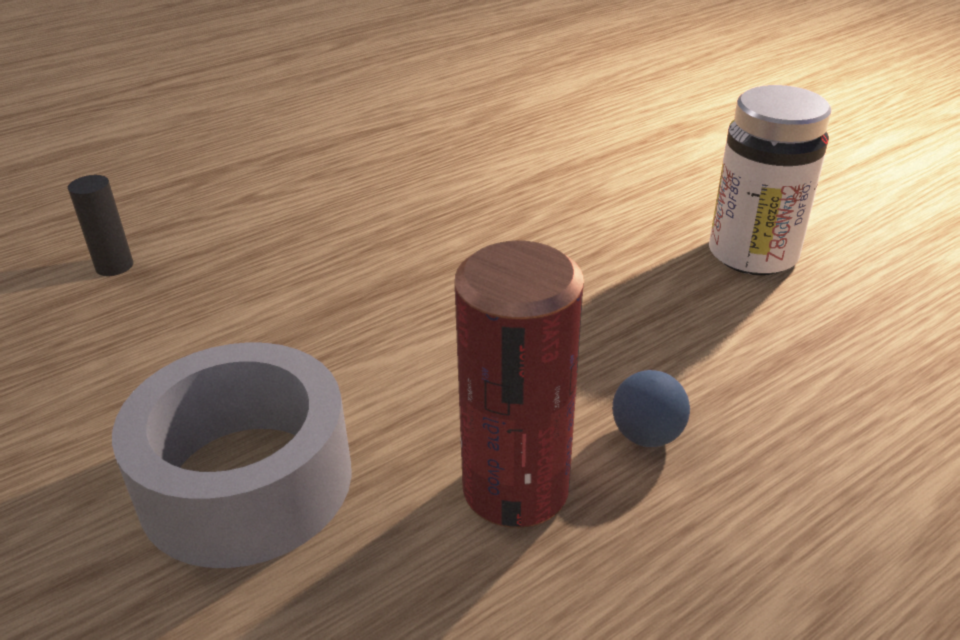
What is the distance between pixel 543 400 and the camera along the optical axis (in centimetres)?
37.2

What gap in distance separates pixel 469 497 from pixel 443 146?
1.301ft

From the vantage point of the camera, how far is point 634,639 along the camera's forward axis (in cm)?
37.7

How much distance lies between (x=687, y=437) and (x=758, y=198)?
171 millimetres

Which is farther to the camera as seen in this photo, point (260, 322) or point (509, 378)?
point (260, 322)

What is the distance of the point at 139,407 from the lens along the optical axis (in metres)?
0.426

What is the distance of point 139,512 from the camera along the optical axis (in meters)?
0.410

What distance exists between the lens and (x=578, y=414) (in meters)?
0.486

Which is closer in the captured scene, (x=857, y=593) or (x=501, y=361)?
(x=501, y=361)

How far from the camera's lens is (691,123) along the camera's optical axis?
2.542 ft

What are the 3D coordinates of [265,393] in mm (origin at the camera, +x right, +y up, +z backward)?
(-113, -39, -464)

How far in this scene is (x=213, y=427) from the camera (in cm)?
47.0

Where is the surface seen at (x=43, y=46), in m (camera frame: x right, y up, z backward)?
(-0.468, 0.293, -0.948)

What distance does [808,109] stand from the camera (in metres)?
0.531

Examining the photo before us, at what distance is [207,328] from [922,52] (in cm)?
76.2

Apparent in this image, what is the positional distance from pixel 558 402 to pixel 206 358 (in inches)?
7.50

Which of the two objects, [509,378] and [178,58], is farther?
[178,58]

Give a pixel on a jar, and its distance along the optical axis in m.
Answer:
[769, 178], 0.540 m
